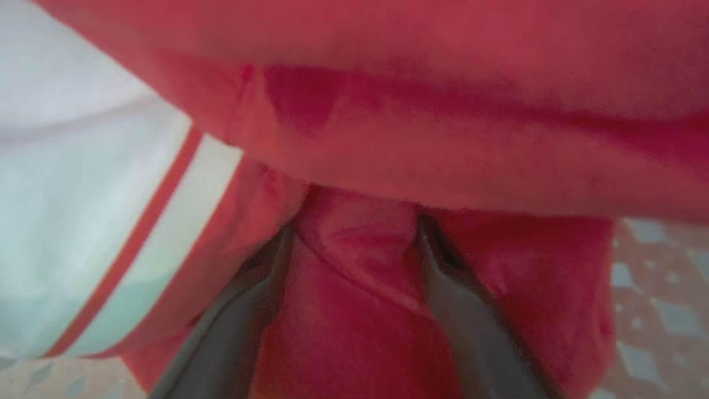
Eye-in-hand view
the point at column 109, row 365 depth (millimeters) ... 117
the point at column 72, row 396 distance from lens (millimeters) ... 106
the point at column 78, row 371 to the point at column 42, row 379 dist (millimeters) ... 10
